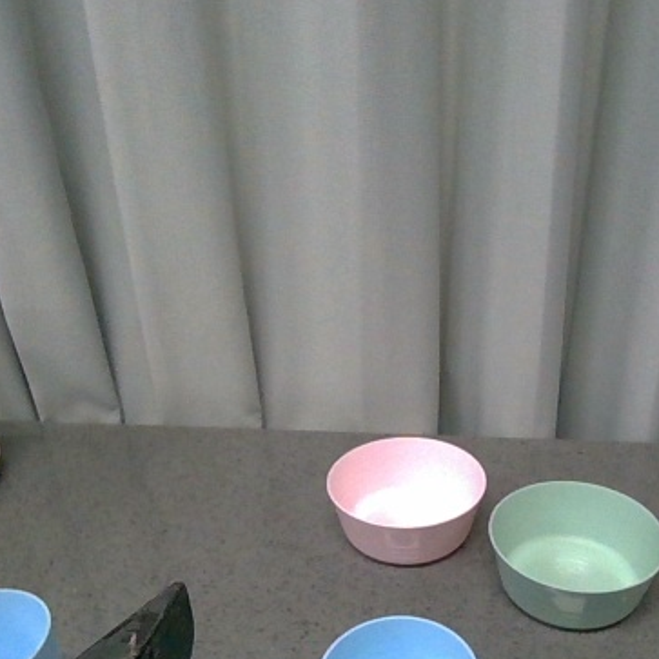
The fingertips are 28.1 cm off the table.
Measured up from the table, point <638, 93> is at 29.8 cm.
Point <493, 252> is 17.5 cm above the table.
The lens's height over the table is 35.1 cm.
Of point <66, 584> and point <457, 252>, point <66, 584> is lower.
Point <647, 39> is 33.6 cm above the table.
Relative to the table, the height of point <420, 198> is 22.2 cm.
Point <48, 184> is 23.3 cm above the table.
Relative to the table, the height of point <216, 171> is 24.2 cm.
